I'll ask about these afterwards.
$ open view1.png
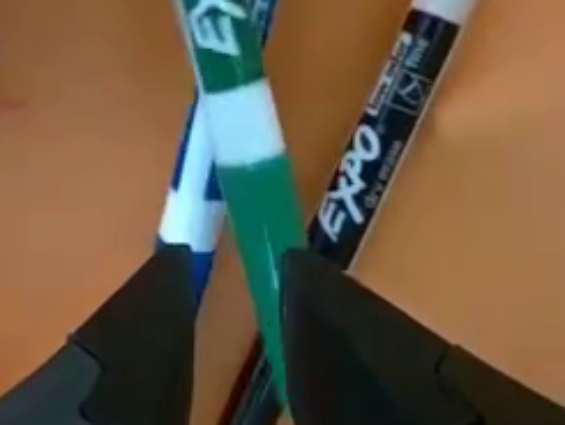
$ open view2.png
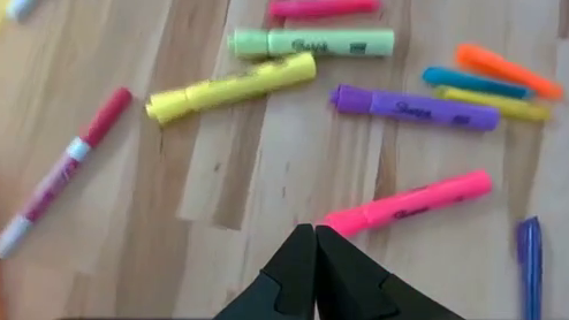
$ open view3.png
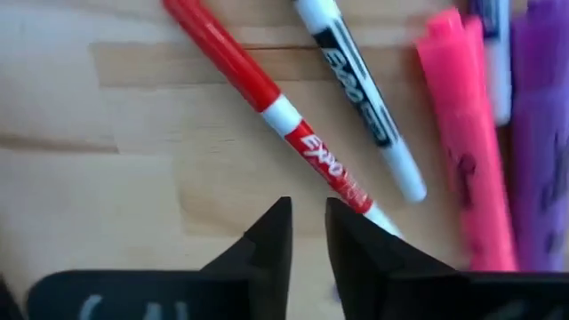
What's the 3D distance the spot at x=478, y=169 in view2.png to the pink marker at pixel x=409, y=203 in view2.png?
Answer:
3 inches
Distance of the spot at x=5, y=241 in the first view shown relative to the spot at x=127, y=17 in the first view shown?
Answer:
2 inches
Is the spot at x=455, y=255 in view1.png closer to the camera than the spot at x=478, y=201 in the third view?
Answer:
no
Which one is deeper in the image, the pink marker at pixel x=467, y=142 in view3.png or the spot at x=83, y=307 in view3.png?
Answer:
the pink marker at pixel x=467, y=142 in view3.png
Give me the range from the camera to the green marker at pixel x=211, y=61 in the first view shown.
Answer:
4 inches
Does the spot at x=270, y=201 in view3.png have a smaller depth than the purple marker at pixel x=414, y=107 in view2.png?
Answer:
yes
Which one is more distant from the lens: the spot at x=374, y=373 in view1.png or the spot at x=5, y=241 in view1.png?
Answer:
the spot at x=5, y=241 in view1.png
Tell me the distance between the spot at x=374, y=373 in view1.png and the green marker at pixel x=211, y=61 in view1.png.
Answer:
2 inches
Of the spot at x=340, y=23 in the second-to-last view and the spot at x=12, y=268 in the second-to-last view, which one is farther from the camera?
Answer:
the spot at x=340, y=23 in the second-to-last view
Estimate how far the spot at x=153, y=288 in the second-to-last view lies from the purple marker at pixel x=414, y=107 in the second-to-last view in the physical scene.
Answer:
9 inches
